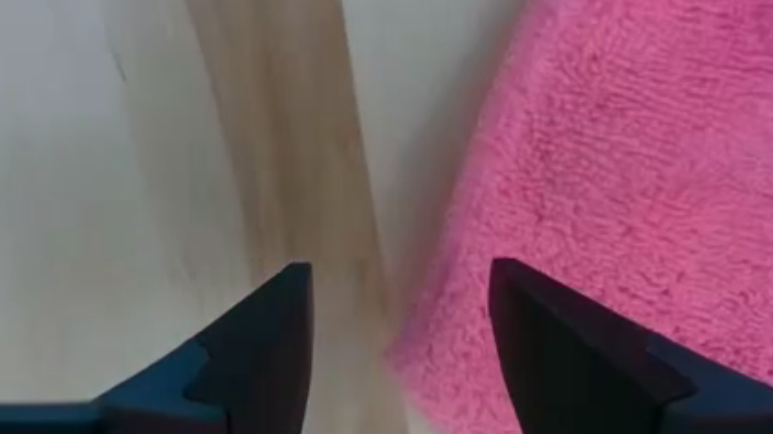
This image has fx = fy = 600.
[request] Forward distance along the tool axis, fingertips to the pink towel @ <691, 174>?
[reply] 2 cm in the pointing direction.
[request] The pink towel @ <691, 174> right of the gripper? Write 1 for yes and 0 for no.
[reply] 1
